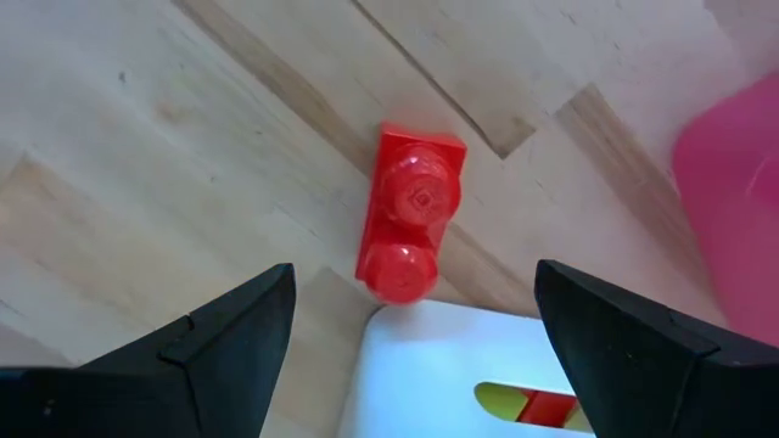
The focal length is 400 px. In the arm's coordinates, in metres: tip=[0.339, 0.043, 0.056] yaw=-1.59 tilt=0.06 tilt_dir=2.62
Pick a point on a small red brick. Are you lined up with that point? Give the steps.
Small red brick: at (413, 212)
Where the gripper would land: (420, 231)
Offset right in the picture ~ -0.003 m
Offset up in the picture ~ 0.008 m
Picture right, in the arm's axes = (cos(yaw), sin(yaw)) = (cos(-1.59), sin(-1.59)) = (-0.019, -1.000)
Picture up, in the arm's axes = (-sin(yaw), cos(yaw)) = (1.000, -0.019)
Move = offset right * picture right + offset up * picture up = -0.003 * (-0.019, -1.000) + 0.008 * (1.000, -0.019) = (0.008, 0.003) m
New position = tip + move = (0.339, 0.043) + (0.008, 0.003) = (0.347, 0.046) m
Length of the move = sqrt(0.008**2 + 0.003**2) = 0.009 m
Lined up (within 0.02 m)? 0.009 < 0.02, so yes
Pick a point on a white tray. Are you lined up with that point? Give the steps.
White tray: at (487, 377)
Where the gripper would land: (420, 231)
Offset right in the picture ~ 0.026 m
Offset up in the picture ~ -0.051 m
Picture right, in the arm's axes = (cos(yaw), sin(yaw)) = (cos(-1.59), sin(-1.59)) = (-0.019, -1.000)
Picture up, in the arm's axes = (-sin(yaw), cos(yaw)) = (1.000, -0.019)
Move = offset right * picture right + offset up * picture up = 0.026 * (-0.019, -1.000) + (-0.051) * (1.000, -0.019) = (-0.051, -0.025) m
New position = tip + move = (0.339, 0.043) + (-0.051, -0.025) = (0.288, 0.018) m
Length of the move = sqrt((-0.051)**2 + (-0.025)**2) = 0.057 m
Lined up (within 0.02 m)? 0.057 >= 0.02, so no
